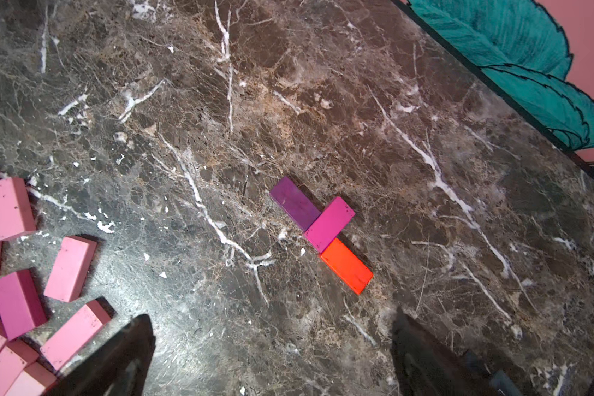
<question>Is the magenta block located at 13,289 to the gripper's left or to its right?</question>
<answer>left</answer>
<question>Pick whichever of the pale pink block located at 77,250 and the dark purple block located at 286,193 is closer to the fingertips.</question>
<answer>dark purple block</answer>
<question>how far till the fingertips are even with the magenta block located at 13,289
(in centimeters) Digits only.</question>
<answer>11.7</answer>
